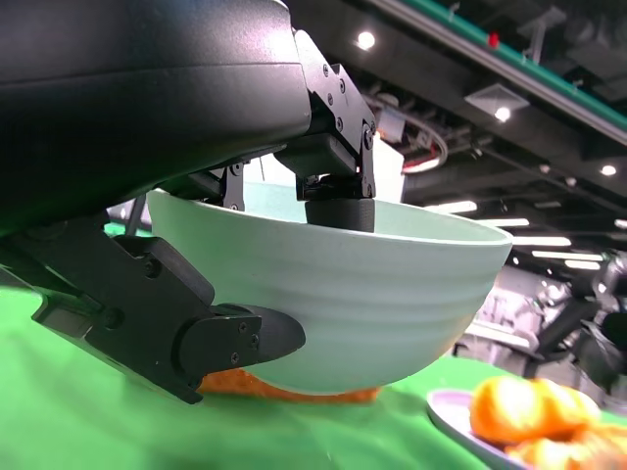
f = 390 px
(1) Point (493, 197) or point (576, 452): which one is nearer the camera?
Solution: point (576, 452)
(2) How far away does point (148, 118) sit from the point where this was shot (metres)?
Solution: approx. 0.08 meters
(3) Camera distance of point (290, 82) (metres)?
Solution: approx. 0.10 meters
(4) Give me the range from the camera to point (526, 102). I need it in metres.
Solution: approx. 3.76 meters
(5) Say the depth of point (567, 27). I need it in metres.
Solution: approx. 3.01 meters
